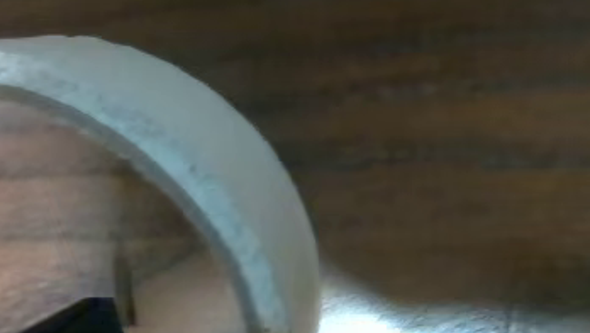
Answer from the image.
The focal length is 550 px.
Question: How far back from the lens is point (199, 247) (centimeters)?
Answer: Approximately 10.4 cm.

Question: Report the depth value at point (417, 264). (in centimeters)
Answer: It's about 9.6 cm away.

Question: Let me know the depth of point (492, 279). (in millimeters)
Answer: Depth: 94 mm.

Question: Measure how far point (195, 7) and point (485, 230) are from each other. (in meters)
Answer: It's about 0.061 m.

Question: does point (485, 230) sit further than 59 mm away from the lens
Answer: yes

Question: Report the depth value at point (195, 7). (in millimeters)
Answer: About 92 mm from the camera.

